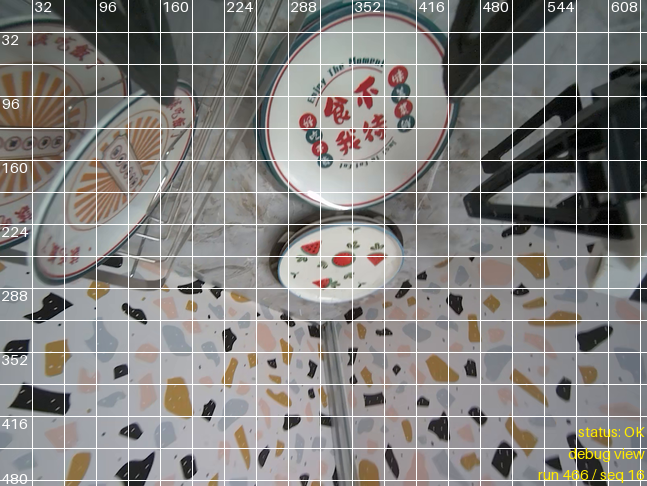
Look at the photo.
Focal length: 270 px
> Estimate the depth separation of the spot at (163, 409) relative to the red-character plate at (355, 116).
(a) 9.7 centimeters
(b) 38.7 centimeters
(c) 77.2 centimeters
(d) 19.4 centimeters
a
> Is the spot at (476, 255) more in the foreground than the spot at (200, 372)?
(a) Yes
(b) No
b
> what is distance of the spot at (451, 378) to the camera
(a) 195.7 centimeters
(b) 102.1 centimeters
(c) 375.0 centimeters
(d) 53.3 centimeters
d
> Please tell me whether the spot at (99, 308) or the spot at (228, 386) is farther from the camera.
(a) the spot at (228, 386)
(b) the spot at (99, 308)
a
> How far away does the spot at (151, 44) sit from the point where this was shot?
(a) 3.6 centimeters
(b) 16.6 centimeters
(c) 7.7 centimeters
c
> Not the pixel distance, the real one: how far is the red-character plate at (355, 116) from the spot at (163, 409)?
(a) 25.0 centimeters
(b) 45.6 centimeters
b
